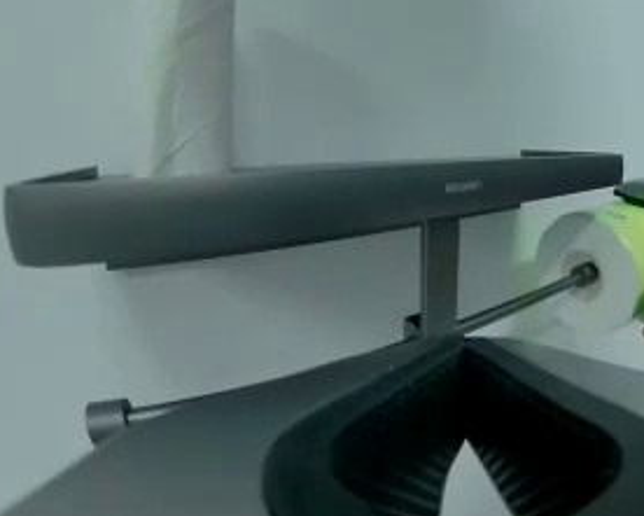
Input: Report the depth value at the shelf at (316, 201). (Unit: centimetres)
Output: 10.9 cm
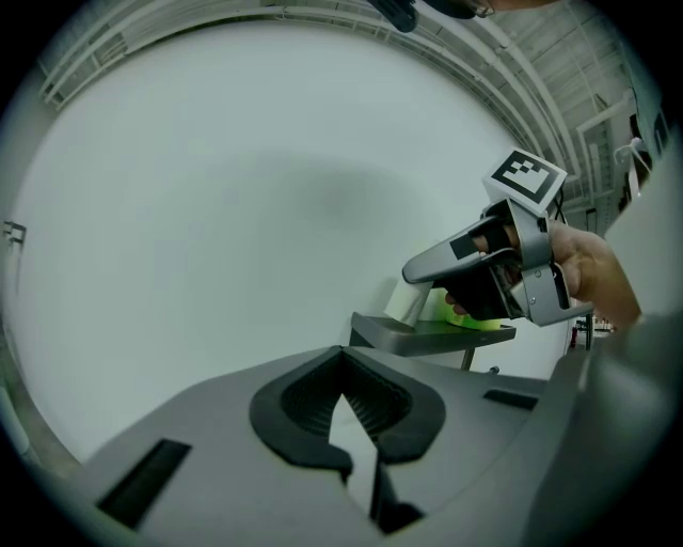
Input: Report the depth value at the shelf at (433, 335). (Unit: centimetres)
Output: 13.0 cm
